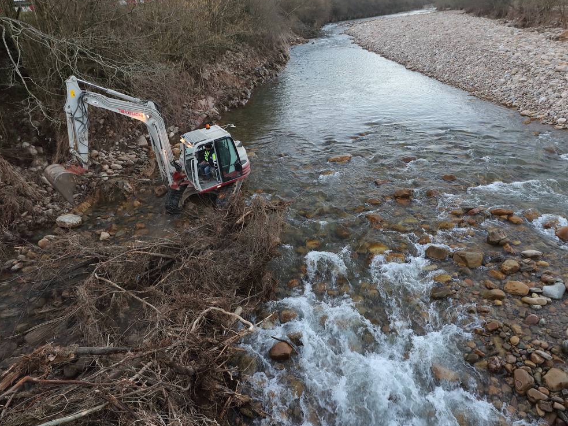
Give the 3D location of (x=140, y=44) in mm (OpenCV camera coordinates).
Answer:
(-5092, -5962, 12801)

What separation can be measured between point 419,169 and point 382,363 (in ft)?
23.6

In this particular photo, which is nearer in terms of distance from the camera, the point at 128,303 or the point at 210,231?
the point at 128,303

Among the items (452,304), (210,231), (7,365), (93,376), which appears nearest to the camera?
(93,376)

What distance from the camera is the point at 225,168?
918 centimetres

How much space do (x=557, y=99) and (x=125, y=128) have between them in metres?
16.7

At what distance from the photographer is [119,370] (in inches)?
170

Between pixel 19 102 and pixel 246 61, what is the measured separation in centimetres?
1456

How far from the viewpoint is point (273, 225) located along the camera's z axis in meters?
7.95

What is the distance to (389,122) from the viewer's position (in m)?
15.4

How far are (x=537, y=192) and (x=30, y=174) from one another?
13.4m

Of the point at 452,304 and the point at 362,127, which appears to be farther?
the point at 362,127

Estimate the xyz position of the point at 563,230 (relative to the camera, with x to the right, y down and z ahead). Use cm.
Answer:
(609, 38, 760)

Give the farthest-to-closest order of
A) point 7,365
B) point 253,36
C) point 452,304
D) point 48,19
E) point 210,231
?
1. point 253,36
2. point 48,19
3. point 210,231
4. point 452,304
5. point 7,365

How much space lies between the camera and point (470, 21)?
105 feet

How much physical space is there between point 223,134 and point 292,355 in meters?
5.62

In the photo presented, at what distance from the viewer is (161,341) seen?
4.77 metres

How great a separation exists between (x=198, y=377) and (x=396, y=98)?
17.4m

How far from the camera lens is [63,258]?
22.7 ft

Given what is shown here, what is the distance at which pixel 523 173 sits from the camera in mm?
10341

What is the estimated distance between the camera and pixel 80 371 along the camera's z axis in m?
5.08

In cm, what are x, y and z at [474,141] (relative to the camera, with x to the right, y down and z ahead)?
(688, -256, 1267)

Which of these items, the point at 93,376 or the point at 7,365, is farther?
the point at 7,365
